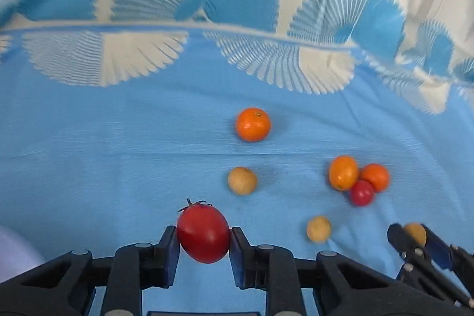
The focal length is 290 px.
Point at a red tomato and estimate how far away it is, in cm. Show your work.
Pixel: (204, 232)
Edge pixels: (188, 253), (218, 210)
Apparent span = √((218 - 188)² + (253 - 210)²) = 52 px
Real span ≈ 2.5 cm
Distance from the camera = focal length · real span / apparent span = 290 · 2.5 / 52 = 13.9 cm
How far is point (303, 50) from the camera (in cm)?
42.9
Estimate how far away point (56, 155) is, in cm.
27.3
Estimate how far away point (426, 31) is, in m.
0.464
